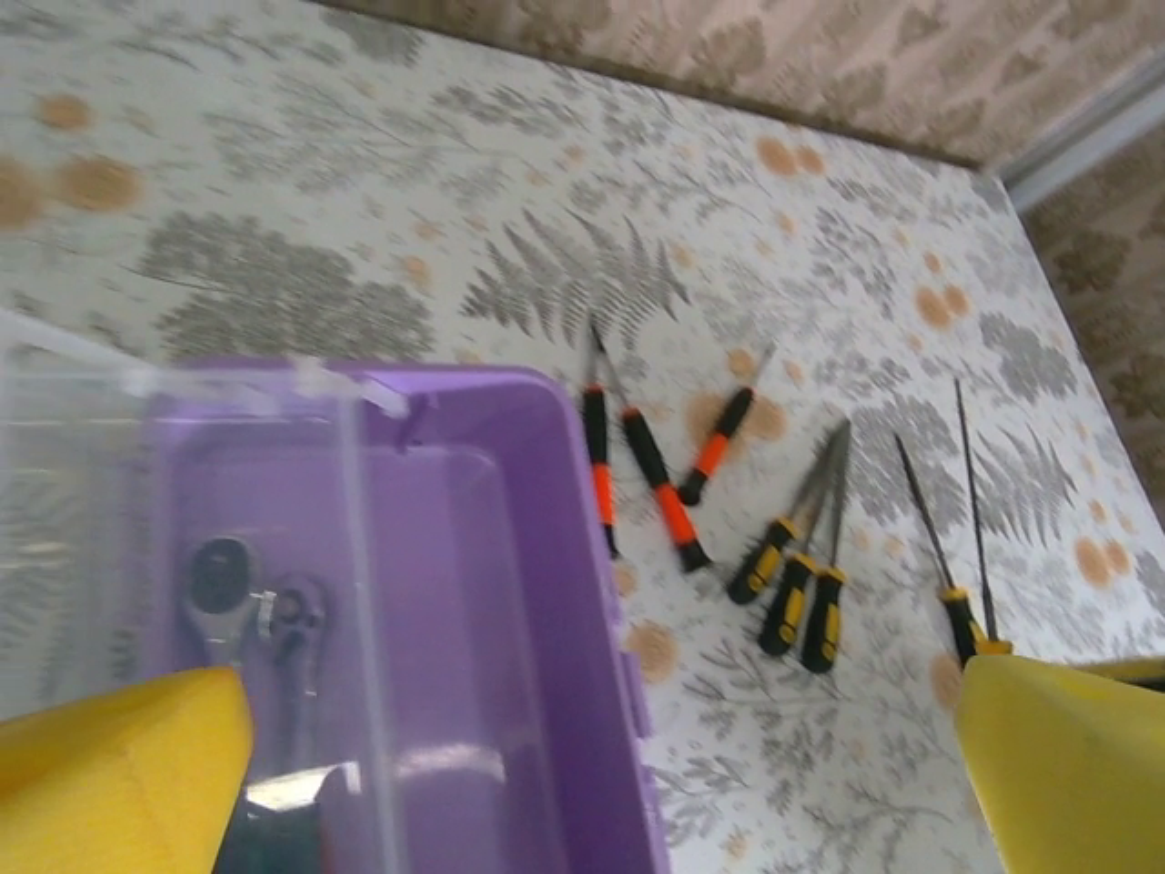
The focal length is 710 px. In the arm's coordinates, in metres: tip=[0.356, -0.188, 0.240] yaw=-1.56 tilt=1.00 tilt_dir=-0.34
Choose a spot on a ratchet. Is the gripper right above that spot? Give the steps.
Ratchet: at (222, 592)
Where the gripper would land: (332, 757)
Offset right in the picture ≈ -0.049 m
Offset up in the picture ≈ 0.055 m
Picture right, in the arm's axes = (cos(yaw), sin(yaw)) = (cos(-1.56), sin(-1.56)) = (0.011, -1.000)
Picture up, in the arm's axes = (-sin(yaw), cos(yaw)) = (1.000, 0.011)
Move = offset right × picture right + offset up × picture up = -0.049 × (0.011, -1.000) + 0.055 × (1.000, 0.011) = (0.054, 0.050) m
New position = tip + move = (0.356, -0.188) + (0.054, 0.050) = (0.410, -0.138) m
Distance to move = √(0.054² + 0.050²) = 0.074 m
Lined up (within 0.02 m)? 0.074 ≥ 0.02, so no
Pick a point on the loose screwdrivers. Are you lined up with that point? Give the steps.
Loose screwdrivers: at (659, 496)
Where the gripper would land: (332, 757)
Offset right in the picture ≈ 0.149 m
Offset up in the picture ≈ 0.130 m
Picture right, in the arm's axes = (cos(yaw), sin(yaw)) = (cos(-1.56), sin(-1.56)) = (0.011, -1.000)
Picture up, in the arm's axes = (-sin(yaw), cos(yaw)) = (1.000, 0.011)
Move = offset right × picture right + offset up × picture up = 0.149 × (0.011, -1.000) + 0.130 × (1.000, 0.011) = (0.132, -0.148) m
New position = tip + move = (0.356, -0.188) + (0.132, -0.148) = (0.488, -0.336) m
Distance to move = √(0.132² + (-0.148)²) = 0.198 m
Lined up (within 0.02 m)? 0.198 ≥ 0.02, so no
